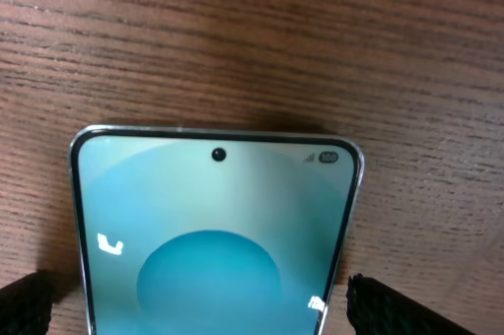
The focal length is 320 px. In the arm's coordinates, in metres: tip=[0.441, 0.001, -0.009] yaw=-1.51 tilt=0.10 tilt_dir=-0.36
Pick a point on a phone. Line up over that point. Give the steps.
Phone: pixel (215, 207)
Spot straight below the gripper: (202, 290)
Error right in the picture ~ 0.003 m
Error up in the picture ~ 0.028 m
Picture right, in the arm's axes = (cos(yaw), sin(yaw)) = (cos(-1.51), sin(-1.51)) = (0.061, -0.998)
Picture up, in the arm's axes = (-sin(yaw), cos(yaw)) = (0.998, 0.061)
Move = error right * picture right + error up * picture up = 0.003 * (0.061, -0.998) + 0.028 * (0.998, 0.061) = (0.028, -0.001) m
Goal = tip + move = (0.441, 0.001) + (0.028, -0.001) = (0.469, 0.000) m
Length of the move = sqrt(0.028**2 + (-0.001)**2) = 0.028 m
Lined up before the move (within 0.02 m)? 0.028 >= 0.02, so no
